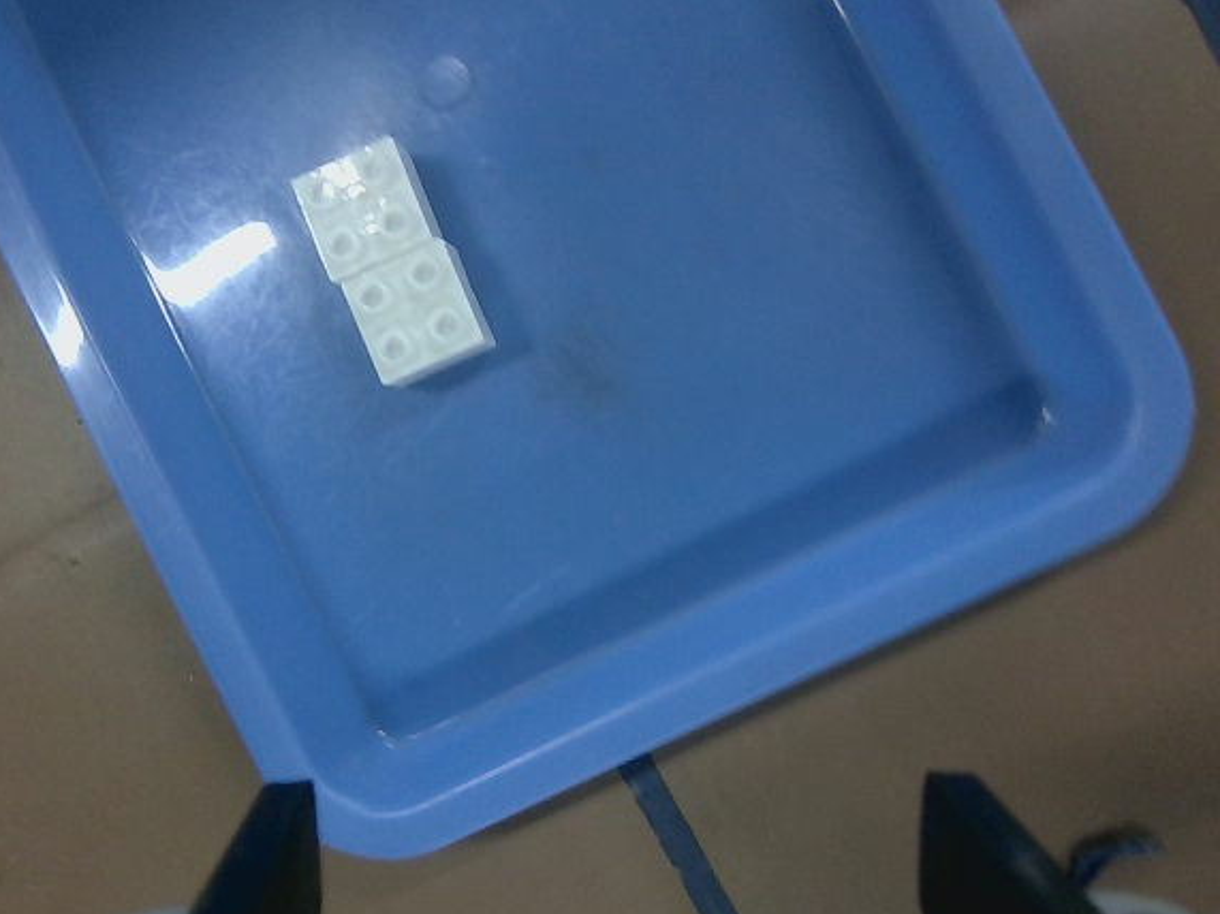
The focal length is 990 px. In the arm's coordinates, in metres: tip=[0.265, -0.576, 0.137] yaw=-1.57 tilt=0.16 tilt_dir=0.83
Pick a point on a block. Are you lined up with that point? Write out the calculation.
Block: at (415, 308)
Where the gripper would land: (635, 654)
Offset right in the picture ≈ -0.059 m
Offset up in the picture ≈ 0.098 m
Picture right, in the arm's axes = (cos(yaw), sin(yaw)) = (cos(-1.57), sin(-1.57)) = (0.001, -1.000)
Picture up, in the arm's axes = (-sin(yaw), cos(yaw)) = (1.000, 0.001)
Move = offset right × picture right + offset up × picture up = -0.059 × (0.001, -1.000) + 0.098 × (1.000, 0.001) = (0.098, 0.059) m
Goal = tip + move = (0.265, -0.576) + (0.098, 0.059) = (0.363, -0.517) m
Distance to move = √(0.098² + 0.059²) = 0.114 m
Lined up (within 0.02 m)? 0.114 ≥ 0.02, so no
